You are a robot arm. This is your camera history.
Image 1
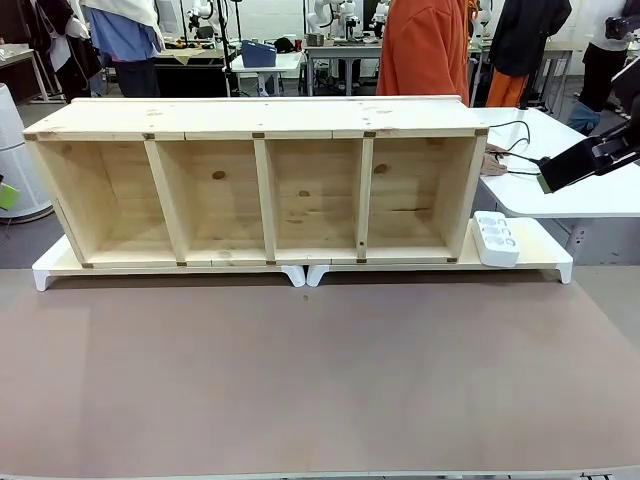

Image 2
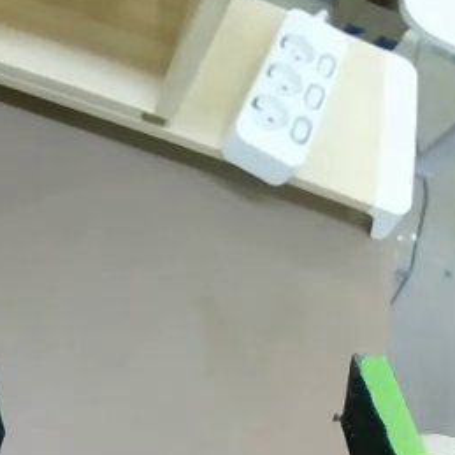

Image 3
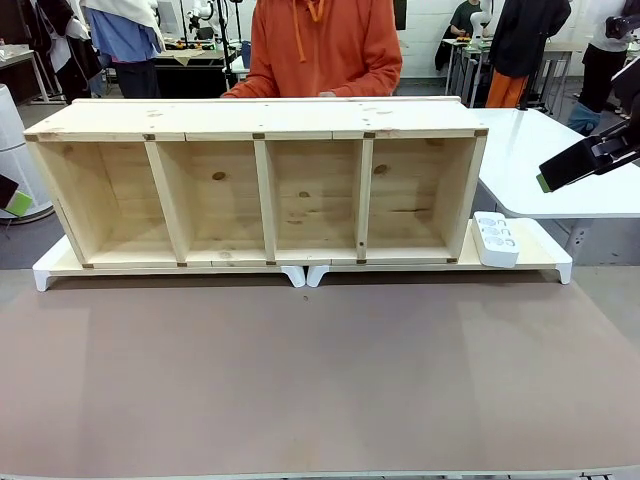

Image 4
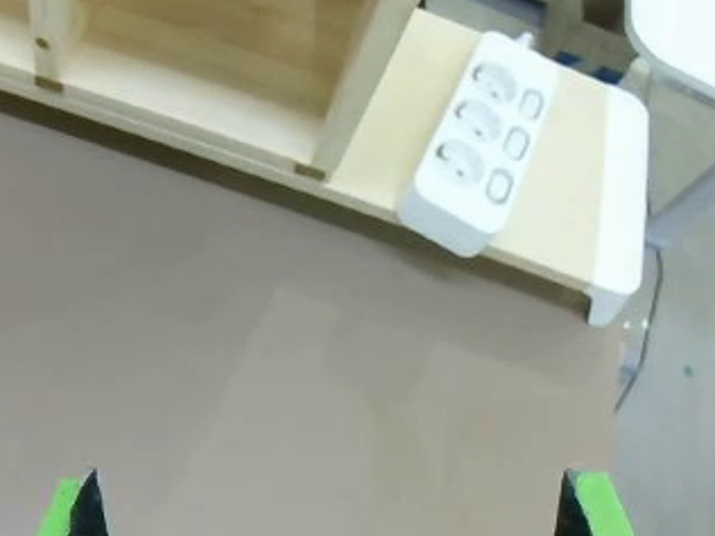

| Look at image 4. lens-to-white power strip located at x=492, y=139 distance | 56.0cm |
